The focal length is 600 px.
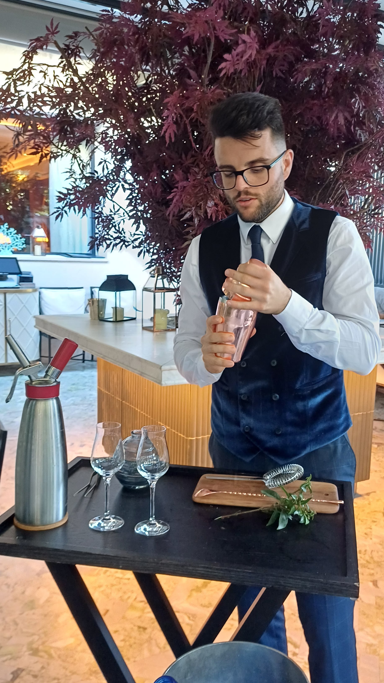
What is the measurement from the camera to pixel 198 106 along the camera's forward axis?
2.12 m

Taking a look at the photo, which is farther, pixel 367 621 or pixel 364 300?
pixel 367 621

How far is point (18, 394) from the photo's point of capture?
5650 millimetres

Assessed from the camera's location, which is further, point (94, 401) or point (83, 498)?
point (94, 401)

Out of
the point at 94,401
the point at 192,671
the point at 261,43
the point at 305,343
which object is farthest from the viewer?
the point at 94,401

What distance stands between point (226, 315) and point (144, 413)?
195 centimetres

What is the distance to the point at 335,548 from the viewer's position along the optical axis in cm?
111

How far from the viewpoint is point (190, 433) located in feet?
8.75

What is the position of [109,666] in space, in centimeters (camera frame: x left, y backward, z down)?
(17, -121, 66)

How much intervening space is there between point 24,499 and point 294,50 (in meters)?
1.87

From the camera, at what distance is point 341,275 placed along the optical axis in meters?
1.43

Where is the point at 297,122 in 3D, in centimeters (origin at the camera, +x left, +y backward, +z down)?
(-41, -232, -86)

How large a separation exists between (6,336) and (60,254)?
22.6 feet

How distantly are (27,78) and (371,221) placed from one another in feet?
5.07

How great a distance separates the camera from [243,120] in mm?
1351

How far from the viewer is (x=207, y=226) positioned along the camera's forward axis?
2017mm

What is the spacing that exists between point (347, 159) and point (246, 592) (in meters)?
1.72

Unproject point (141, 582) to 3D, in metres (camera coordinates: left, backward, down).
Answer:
(0.13, -1.51, 0.61)

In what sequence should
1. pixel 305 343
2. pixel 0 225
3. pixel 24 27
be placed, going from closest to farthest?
pixel 305 343
pixel 24 27
pixel 0 225

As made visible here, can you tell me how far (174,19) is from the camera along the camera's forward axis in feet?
6.87

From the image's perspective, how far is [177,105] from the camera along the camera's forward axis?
213cm

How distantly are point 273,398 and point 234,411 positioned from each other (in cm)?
12

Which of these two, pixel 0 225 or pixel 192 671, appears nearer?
pixel 192 671
